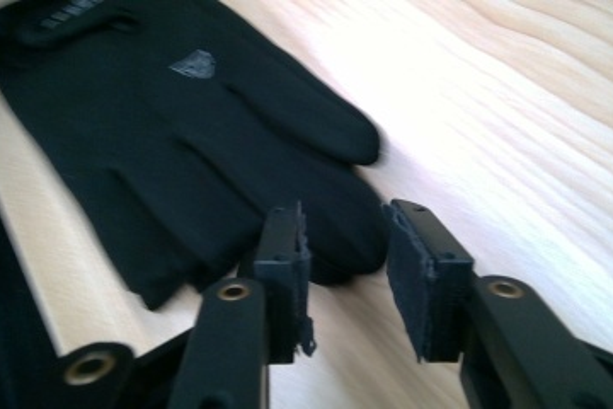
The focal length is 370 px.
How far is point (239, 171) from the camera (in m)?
0.15
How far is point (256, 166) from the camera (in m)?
0.15
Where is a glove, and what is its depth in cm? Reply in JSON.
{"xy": [191, 132], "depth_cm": 16.6}
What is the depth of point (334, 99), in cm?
16.1
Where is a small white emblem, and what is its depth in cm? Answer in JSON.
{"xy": [196, 67], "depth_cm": 17.9}
